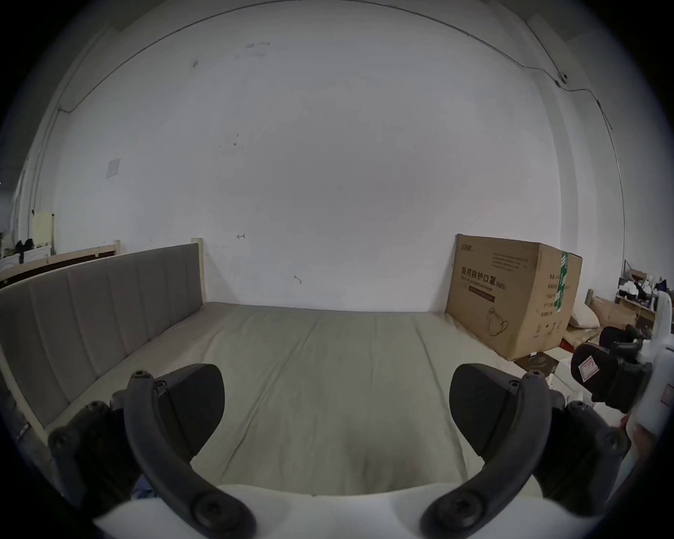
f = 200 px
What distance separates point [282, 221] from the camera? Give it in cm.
Approximately 104 cm.
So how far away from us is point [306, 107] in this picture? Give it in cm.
Approximately 91 cm.
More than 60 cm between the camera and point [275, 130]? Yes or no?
Yes.
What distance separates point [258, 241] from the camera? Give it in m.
Approximately 1.05 m.
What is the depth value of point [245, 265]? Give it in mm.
Approximately 1072 mm.
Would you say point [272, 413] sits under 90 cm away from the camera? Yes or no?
Yes.
